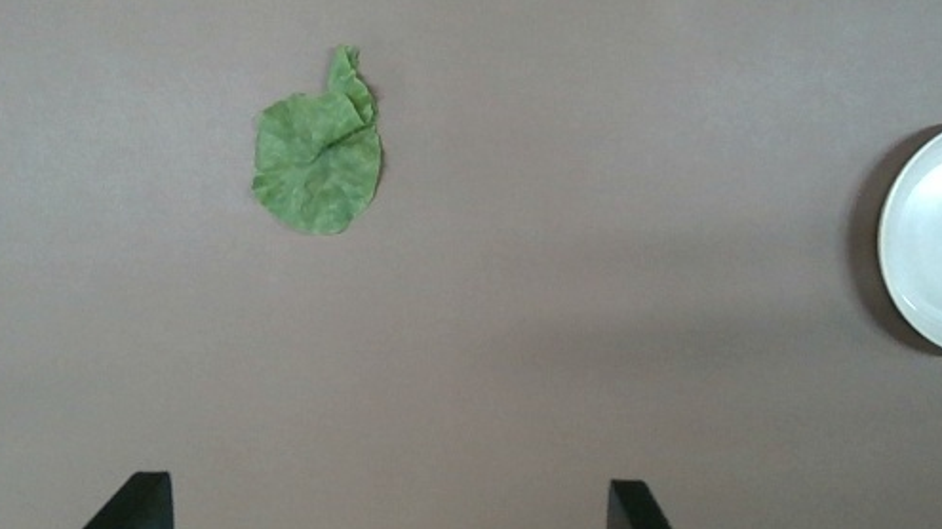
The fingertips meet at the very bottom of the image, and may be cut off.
Q1. Tell me if the thin wrinkled green lettuce leaf at [320, 143] is further right than the fingers.
[A] No [B] Yes
A1. A

Q2. How far away from the viewer does the thin wrinkled green lettuce leaf at [320, 143] sit?
[A] 905 mm [B] 584 mm [C] 1400 mm
A2. B

